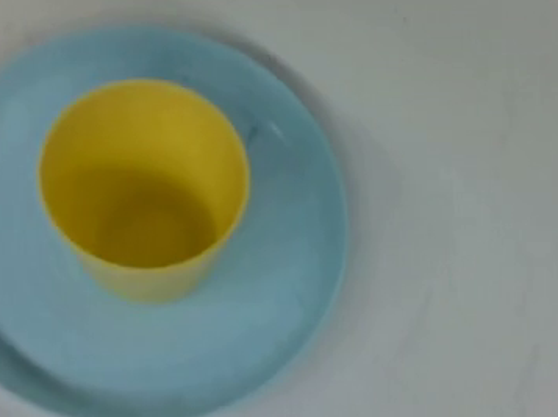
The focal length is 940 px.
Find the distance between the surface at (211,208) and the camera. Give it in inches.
17.3 in
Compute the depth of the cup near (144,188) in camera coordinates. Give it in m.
0.440 m
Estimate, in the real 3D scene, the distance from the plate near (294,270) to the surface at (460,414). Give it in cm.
10.2 cm
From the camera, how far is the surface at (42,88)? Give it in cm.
45.6 cm
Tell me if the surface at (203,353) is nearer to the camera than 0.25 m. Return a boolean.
false
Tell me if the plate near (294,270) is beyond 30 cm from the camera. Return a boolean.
true
